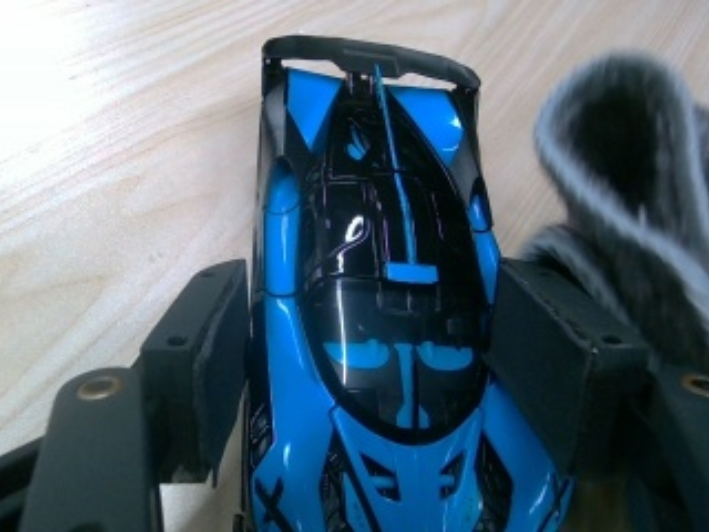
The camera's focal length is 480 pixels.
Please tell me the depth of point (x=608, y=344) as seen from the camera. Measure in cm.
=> Approx. 6.9 cm.
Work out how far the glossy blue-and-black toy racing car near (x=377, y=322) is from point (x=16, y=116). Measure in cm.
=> Approx. 13.7 cm.
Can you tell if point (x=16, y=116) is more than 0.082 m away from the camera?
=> Yes.
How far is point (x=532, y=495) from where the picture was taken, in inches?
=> Approx. 3.3 in.
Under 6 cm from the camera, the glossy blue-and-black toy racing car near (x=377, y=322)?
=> No.
